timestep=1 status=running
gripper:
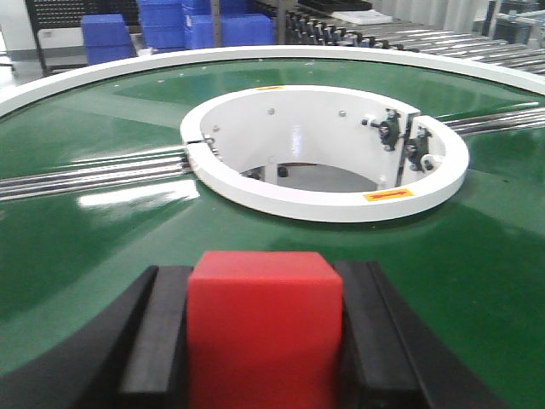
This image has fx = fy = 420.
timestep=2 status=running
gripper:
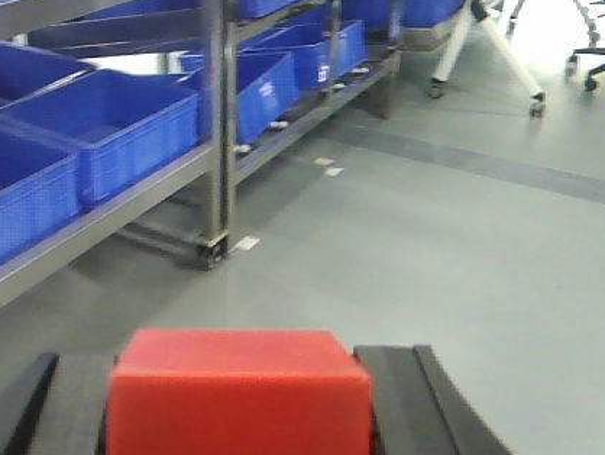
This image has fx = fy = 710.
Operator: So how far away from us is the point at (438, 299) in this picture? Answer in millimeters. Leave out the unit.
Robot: 1976
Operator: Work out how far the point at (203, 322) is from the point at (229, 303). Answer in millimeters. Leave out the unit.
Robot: 107
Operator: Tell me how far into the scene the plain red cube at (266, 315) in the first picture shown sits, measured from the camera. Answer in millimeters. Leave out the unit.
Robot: 95
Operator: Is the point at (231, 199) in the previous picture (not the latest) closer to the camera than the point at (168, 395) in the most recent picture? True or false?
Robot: false
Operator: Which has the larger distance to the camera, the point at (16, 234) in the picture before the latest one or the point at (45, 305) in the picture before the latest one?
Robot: point at (16, 234) in the picture before the latest one
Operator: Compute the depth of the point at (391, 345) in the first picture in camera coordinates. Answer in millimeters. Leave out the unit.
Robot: 84
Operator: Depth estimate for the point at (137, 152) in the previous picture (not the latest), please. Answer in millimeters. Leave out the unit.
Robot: 920
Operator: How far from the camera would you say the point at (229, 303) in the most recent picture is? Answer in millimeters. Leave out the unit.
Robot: 1898
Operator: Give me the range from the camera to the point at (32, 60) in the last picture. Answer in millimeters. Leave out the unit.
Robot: 1954
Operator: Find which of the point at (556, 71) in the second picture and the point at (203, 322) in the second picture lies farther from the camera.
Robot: point at (556, 71) in the second picture
